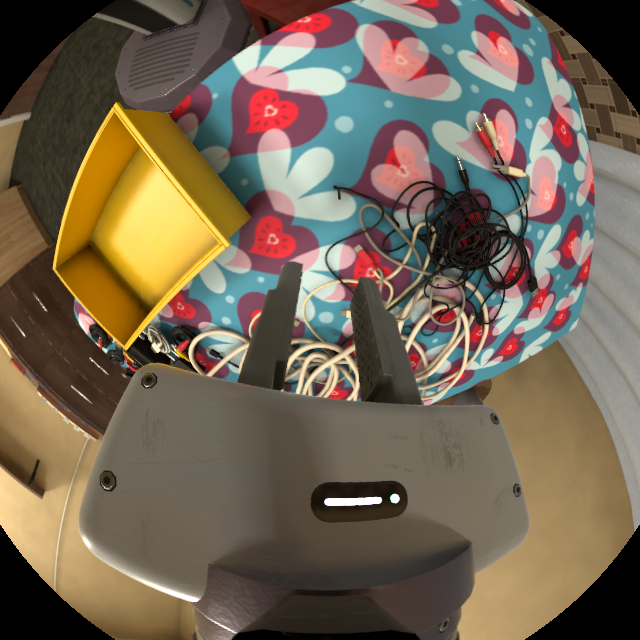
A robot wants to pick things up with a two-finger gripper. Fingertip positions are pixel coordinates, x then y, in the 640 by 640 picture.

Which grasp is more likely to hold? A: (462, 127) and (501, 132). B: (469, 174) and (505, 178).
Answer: A

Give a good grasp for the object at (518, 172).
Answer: [[498, 189], [500, 121]]

